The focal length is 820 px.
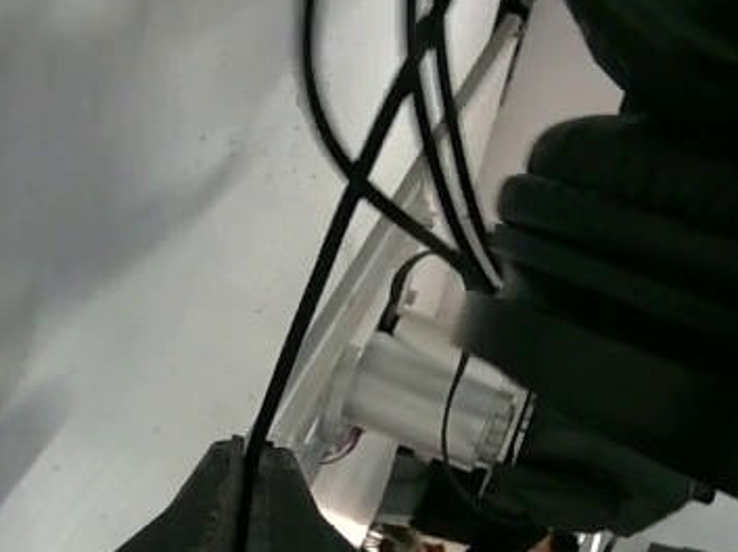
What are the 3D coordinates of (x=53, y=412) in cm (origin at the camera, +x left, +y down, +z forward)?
(6.2, 2.7, 15.4)

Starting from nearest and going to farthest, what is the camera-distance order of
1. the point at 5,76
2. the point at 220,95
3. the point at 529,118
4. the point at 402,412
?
the point at 5,76, the point at 220,95, the point at 402,412, the point at 529,118

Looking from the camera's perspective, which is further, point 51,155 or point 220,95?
point 220,95

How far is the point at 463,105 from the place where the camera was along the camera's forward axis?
0.53 meters

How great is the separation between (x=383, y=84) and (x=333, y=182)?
0.155 feet

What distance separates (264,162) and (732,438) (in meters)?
0.15

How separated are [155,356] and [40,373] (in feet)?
0.17

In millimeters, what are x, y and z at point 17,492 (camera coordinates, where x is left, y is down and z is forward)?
(68, 42, 150)

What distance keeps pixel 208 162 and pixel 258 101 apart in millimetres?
26

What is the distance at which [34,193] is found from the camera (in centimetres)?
12.6

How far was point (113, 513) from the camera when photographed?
20.2 cm

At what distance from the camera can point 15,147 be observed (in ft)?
0.39

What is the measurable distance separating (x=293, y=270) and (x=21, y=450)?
0.16m

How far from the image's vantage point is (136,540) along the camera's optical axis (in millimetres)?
92

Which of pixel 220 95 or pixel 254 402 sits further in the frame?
pixel 254 402

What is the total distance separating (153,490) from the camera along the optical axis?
0.23 meters

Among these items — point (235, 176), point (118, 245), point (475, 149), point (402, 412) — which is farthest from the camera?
point (475, 149)

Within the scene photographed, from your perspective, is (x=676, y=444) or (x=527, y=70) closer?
(x=676, y=444)

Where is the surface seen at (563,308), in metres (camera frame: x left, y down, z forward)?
(-0.029, 0.005, 0.127)

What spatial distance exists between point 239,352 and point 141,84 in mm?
131

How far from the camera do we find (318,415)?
363 mm

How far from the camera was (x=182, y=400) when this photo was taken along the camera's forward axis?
0.23m

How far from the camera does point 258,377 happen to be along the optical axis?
29.6cm
